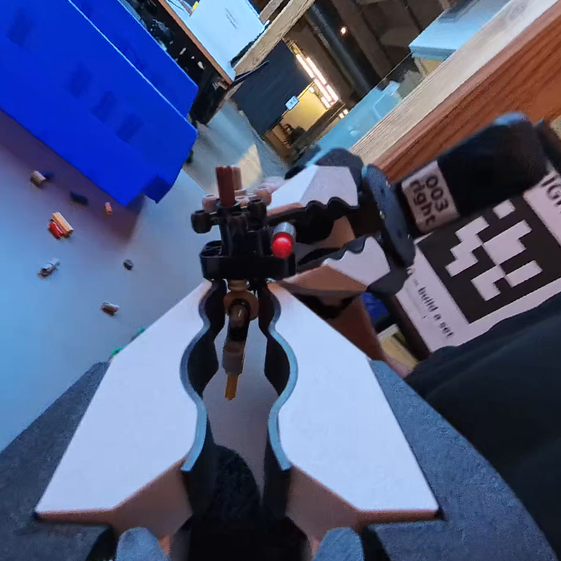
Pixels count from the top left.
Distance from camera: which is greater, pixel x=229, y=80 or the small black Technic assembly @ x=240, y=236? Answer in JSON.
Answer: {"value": "pixel x=229, y=80"}
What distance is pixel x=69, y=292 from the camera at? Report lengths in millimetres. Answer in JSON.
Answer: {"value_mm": 240}
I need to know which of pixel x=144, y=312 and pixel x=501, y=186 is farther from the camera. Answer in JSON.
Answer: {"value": "pixel x=144, y=312"}
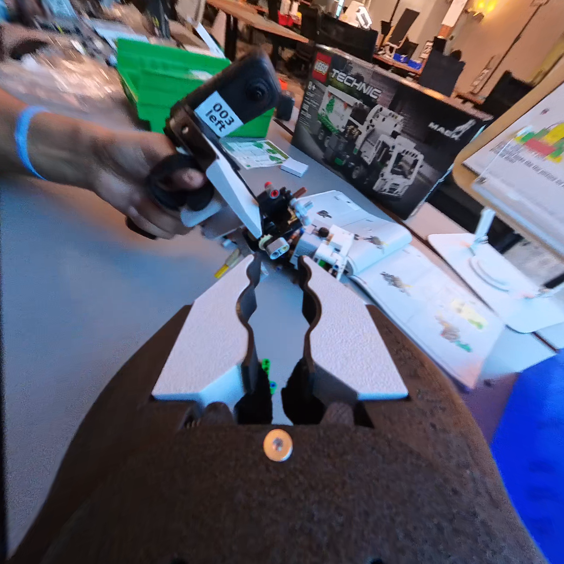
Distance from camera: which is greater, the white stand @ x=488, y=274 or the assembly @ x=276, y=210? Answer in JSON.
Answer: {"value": "white stand"}
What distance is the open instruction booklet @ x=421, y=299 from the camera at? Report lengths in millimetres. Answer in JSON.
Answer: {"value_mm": 353}
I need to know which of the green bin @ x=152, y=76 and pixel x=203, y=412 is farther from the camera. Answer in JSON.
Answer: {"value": "green bin @ x=152, y=76"}
